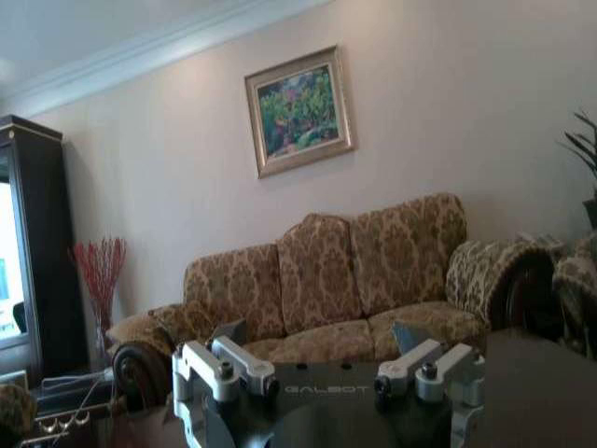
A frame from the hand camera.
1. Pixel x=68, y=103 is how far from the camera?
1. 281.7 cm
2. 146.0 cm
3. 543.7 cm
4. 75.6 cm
1.
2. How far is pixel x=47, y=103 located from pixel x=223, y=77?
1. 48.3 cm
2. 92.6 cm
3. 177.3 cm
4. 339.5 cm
3.
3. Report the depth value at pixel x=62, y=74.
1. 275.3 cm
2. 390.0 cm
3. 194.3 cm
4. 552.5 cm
1.
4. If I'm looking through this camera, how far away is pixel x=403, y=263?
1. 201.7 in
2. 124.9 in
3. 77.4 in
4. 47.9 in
3.
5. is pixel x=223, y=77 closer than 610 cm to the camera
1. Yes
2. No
1.
